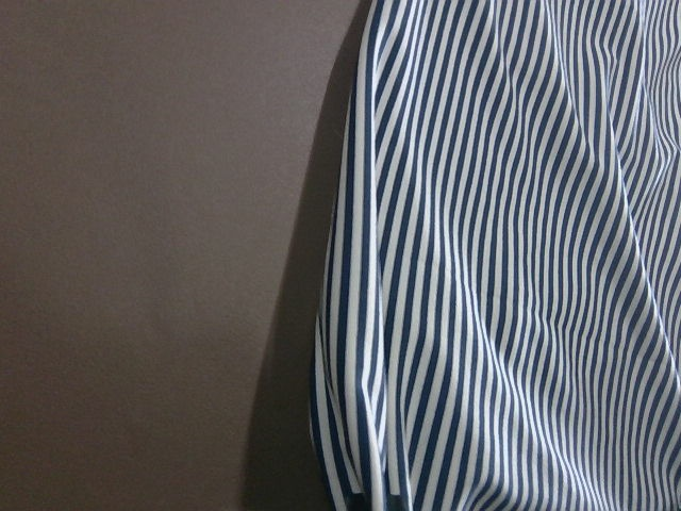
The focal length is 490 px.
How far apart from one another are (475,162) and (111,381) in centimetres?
16.3

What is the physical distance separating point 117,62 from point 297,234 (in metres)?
0.078

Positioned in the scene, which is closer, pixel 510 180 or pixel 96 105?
pixel 96 105

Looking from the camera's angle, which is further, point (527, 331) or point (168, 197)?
point (527, 331)

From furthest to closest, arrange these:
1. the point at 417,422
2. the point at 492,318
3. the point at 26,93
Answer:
the point at 492,318 → the point at 417,422 → the point at 26,93

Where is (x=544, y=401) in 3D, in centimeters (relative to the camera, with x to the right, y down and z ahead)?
(8.8, 6.2, 21.4)

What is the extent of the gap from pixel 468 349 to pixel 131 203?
0.131 m

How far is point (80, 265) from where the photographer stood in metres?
0.140

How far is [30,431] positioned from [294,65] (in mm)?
143

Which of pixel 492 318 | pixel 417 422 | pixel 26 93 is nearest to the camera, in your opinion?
pixel 26 93

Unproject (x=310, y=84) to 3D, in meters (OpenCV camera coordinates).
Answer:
(-0.011, -0.065, 0.184)

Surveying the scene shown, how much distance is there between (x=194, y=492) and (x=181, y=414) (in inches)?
0.92

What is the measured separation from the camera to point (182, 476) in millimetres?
147

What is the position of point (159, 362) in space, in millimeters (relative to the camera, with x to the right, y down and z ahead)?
(-54, 31, 148)

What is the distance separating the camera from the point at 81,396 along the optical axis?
137 millimetres

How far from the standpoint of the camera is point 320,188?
18.1cm

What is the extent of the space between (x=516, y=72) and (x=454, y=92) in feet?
0.142

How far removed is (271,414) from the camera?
0.532 ft

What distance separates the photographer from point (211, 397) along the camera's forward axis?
0.153m

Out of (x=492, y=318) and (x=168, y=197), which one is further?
(x=492, y=318)

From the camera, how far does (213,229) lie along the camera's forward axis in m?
0.160

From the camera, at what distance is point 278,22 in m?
0.181

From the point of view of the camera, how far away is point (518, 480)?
19.3cm
